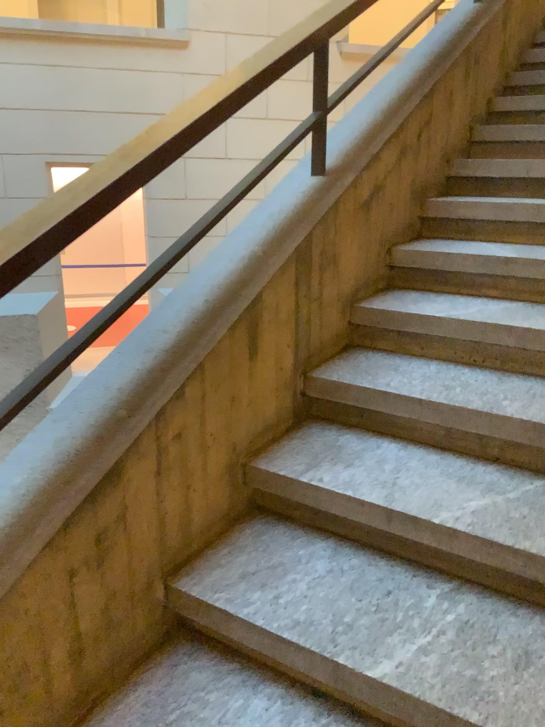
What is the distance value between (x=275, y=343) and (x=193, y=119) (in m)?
0.61

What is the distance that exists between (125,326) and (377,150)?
3.84 ft

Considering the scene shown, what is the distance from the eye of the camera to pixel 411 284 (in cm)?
219

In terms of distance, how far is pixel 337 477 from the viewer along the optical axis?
4.93ft

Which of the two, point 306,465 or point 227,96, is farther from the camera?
point 306,465

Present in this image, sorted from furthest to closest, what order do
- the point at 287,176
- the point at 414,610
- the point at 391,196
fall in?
the point at 391,196 > the point at 287,176 > the point at 414,610

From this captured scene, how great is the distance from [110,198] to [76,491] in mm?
556

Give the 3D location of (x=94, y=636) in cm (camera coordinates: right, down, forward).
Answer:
(-35, 56, 120)

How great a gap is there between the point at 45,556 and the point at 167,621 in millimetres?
447

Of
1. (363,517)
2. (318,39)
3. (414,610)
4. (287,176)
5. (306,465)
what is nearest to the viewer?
(414,610)

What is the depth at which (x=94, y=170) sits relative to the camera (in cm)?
118

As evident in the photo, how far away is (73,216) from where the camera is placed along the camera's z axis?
1100mm

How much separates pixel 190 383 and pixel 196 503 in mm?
302

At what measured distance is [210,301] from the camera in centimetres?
151

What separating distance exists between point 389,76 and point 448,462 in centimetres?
164

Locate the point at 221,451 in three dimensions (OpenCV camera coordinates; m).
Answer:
(-0.12, 0.24, 1.50)

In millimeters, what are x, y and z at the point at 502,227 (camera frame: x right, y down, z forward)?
(884, -491, 2301)

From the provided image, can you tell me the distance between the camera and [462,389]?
65.7 inches

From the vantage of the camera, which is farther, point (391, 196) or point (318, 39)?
point (391, 196)

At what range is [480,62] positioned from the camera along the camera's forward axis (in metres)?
2.87

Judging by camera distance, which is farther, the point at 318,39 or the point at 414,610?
the point at 318,39

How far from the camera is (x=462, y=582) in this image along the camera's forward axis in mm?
1346

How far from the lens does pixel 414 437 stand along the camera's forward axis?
1679mm
